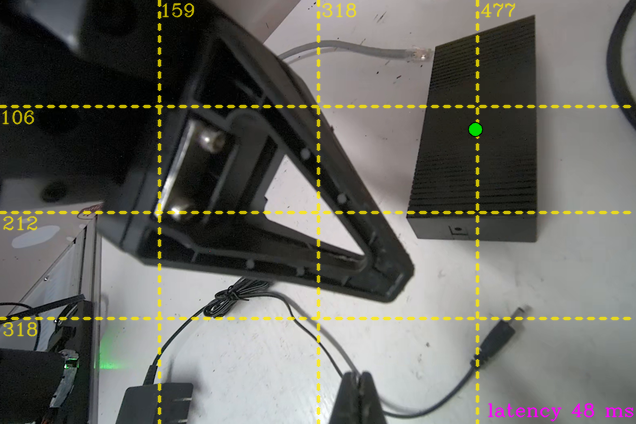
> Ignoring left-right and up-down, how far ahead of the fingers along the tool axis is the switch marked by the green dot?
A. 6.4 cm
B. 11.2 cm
B
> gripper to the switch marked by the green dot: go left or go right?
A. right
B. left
A
